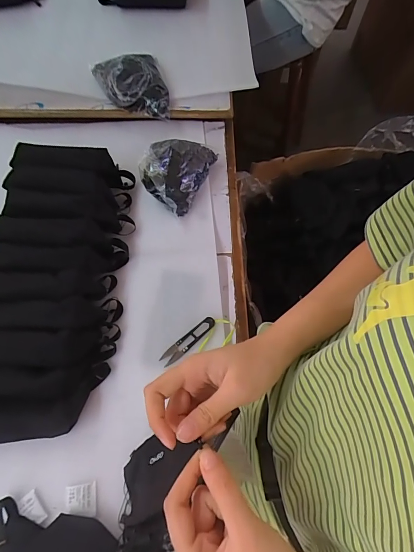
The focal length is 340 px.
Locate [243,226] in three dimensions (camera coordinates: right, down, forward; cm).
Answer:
(9.4, -13.1, 88.6)

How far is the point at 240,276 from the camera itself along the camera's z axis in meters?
0.602

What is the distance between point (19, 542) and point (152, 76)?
769 millimetres

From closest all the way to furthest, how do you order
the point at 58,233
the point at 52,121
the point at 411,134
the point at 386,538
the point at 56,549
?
the point at 386,538 < the point at 56,549 < the point at 58,233 < the point at 52,121 < the point at 411,134

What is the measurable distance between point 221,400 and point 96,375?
0.294 meters

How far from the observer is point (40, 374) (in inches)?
18.11

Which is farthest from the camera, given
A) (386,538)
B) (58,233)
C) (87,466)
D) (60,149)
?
(60,149)

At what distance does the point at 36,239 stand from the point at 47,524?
0.392 m

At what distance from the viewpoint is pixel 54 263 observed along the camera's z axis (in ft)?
1.683

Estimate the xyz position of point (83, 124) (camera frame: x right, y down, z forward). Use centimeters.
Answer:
(-26.0, -31.8, 71.2)

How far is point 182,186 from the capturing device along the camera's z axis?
0.615 meters

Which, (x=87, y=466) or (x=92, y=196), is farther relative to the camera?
(x=92, y=196)

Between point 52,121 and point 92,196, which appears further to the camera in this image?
point 52,121

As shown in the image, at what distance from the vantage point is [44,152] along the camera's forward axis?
1.959 ft

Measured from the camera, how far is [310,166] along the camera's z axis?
994mm

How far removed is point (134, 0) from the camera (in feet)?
2.955

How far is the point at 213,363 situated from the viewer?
27.4 cm

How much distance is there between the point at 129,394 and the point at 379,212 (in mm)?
416

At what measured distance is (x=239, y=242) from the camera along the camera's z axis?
0.638 m

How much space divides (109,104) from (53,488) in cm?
67.8

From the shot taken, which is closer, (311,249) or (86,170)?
(86,170)

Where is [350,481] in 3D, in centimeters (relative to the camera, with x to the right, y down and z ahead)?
(9.7, 13.8, 22.8)

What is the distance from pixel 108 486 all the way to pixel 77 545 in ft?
0.223
